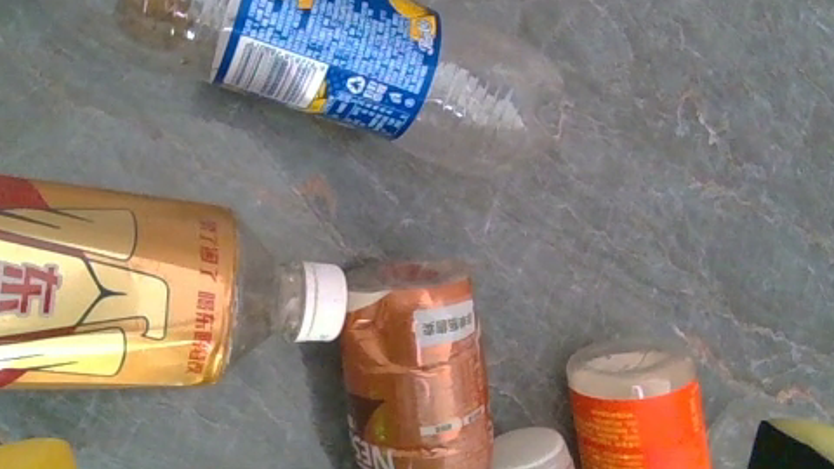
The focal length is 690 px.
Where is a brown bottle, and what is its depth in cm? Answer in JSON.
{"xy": [419, 419], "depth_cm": 25.2}
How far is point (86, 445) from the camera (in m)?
0.257
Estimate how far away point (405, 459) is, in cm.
25.6
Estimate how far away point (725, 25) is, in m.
0.417
